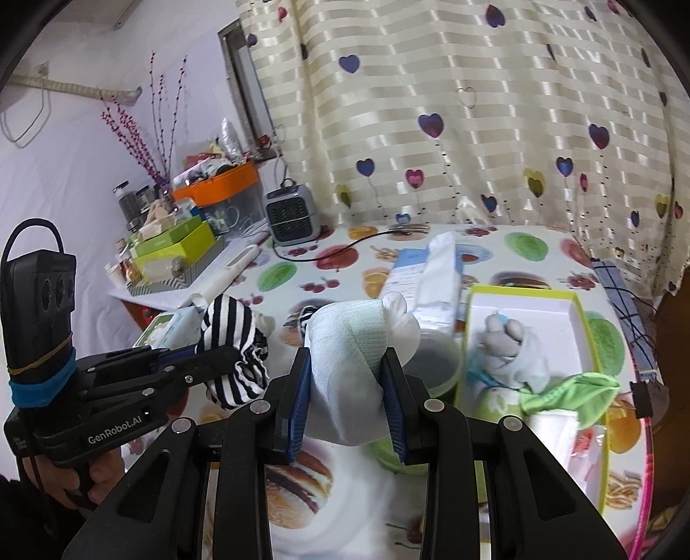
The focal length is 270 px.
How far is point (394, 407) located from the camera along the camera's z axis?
3.29 inches

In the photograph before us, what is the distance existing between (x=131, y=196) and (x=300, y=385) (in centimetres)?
127.1

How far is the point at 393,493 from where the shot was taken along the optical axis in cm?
17.0

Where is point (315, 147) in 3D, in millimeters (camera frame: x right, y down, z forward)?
(-70, -364, 610)

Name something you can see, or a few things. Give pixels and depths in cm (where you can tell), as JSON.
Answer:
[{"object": "white sock", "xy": [349, 344], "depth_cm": 10.3}, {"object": "green cloth", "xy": [569, 387]}, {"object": "yellow-rimmed white box", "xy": [578, 310]}, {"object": "cluttered shelf", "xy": [172, 241], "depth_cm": 60.2}, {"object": "grey-white soft toy", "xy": [513, 344], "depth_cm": 16.4}]

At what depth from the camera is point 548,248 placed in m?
0.368

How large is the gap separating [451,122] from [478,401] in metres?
0.582

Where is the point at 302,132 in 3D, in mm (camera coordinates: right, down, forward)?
(-101, -386, 567)

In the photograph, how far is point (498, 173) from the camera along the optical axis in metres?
0.511

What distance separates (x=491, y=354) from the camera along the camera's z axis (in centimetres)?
17.4

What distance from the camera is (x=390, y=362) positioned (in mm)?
103

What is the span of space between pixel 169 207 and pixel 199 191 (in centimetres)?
27.6

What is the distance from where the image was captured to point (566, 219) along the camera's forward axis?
0.464 metres

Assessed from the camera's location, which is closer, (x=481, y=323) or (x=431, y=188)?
(x=481, y=323)

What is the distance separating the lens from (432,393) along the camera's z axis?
0.605ft

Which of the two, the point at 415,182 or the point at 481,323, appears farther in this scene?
the point at 415,182

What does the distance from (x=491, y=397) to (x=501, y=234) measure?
0.371 meters
